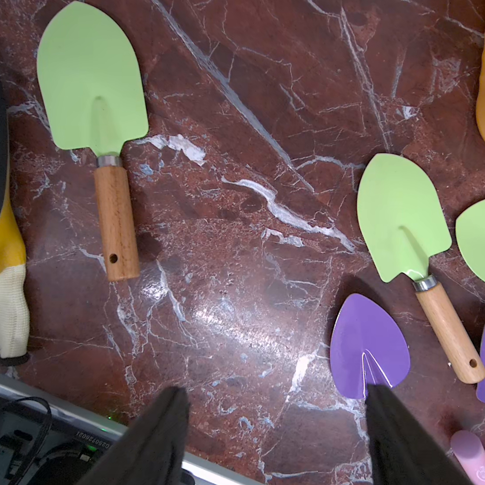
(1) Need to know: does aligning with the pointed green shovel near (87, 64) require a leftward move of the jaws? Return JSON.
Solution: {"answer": true}
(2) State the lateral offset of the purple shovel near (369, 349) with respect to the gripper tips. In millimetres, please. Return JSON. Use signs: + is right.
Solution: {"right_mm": 84}
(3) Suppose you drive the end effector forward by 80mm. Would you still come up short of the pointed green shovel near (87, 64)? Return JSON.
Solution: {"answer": true}
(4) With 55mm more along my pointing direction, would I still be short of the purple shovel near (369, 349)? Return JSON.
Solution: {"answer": true}
